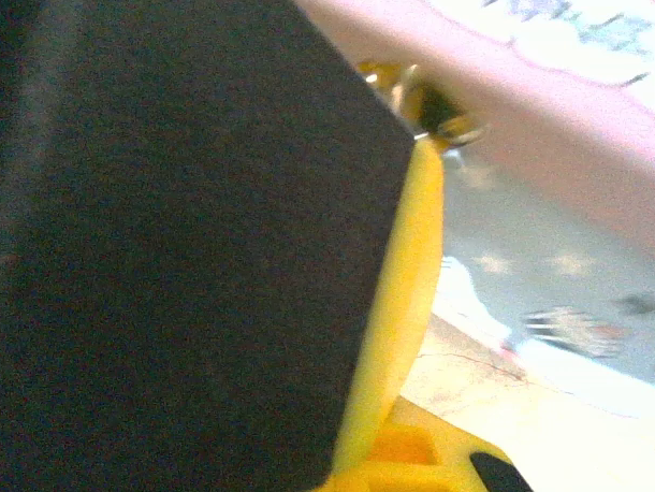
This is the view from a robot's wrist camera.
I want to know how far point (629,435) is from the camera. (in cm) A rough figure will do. 15 cm
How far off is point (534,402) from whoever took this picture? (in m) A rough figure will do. 0.15 m
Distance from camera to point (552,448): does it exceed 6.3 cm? yes
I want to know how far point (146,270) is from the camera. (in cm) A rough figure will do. 3 cm
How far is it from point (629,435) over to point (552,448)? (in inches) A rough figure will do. 1 in
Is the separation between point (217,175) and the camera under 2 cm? no
